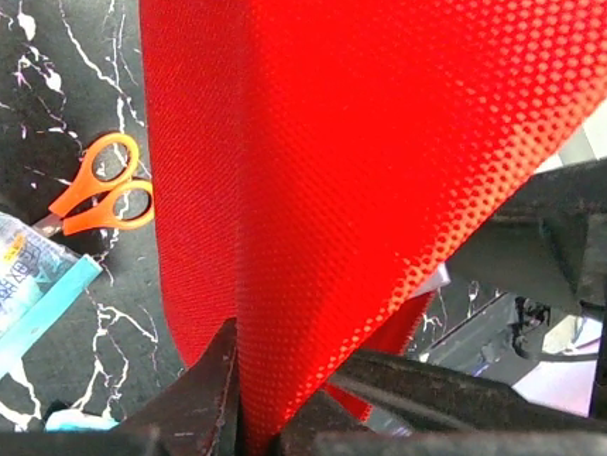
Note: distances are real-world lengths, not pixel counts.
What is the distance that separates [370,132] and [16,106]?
19.0 centimetres

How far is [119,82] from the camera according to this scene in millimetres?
234

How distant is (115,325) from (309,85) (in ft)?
0.743

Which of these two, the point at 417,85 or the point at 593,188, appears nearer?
the point at 417,85

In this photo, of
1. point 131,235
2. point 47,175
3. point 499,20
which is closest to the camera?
point 499,20

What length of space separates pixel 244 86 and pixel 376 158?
23 mm

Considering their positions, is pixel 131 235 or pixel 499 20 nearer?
pixel 499 20

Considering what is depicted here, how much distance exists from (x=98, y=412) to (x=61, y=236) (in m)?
0.101

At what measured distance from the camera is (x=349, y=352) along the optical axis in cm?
7.1

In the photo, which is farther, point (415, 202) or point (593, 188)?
point (593, 188)

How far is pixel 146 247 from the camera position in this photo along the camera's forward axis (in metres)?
0.265

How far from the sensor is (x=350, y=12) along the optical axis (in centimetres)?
7.0

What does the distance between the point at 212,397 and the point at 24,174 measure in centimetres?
17.2

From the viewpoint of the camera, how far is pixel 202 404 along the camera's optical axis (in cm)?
8.4

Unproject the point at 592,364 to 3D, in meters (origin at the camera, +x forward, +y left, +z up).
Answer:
(0.713, -0.362, -0.173)

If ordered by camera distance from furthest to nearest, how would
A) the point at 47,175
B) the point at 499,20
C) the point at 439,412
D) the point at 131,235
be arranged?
1. the point at 131,235
2. the point at 47,175
3. the point at 439,412
4. the point at 499,20

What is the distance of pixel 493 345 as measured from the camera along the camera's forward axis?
526 millimetres

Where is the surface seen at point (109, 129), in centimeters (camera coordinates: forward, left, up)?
(23.7, 8.4, 4.3)

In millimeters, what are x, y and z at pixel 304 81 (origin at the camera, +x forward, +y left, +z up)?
(72, 0, 19)

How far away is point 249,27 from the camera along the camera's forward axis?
0.078 m

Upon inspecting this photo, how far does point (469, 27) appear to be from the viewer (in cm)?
6.5

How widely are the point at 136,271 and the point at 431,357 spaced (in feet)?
0.944

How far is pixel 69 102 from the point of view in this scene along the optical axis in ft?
0.730
